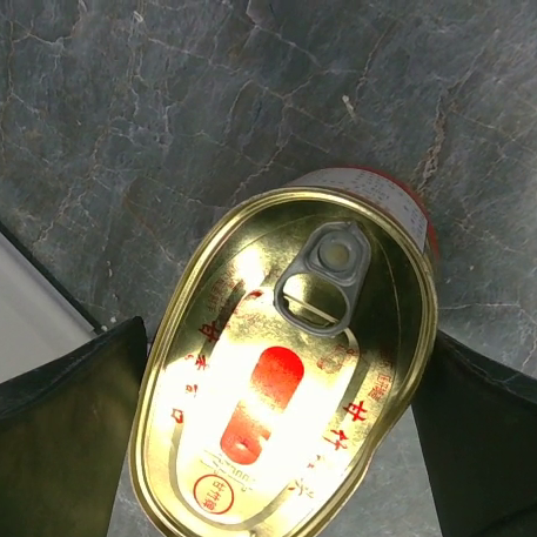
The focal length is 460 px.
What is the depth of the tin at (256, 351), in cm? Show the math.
True size ≈ 7.0 cm
Opposite edges: (166, 313), (401, 413)
Size in the image = √((401 - 166)² + (413 - 313)²) = 255 px
Depth = focal length × true size / size in the image = 460 × 7.0 / 255 = 12.6 cm
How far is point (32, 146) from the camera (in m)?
0.17
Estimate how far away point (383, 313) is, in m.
0.11
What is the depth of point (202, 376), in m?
0.14
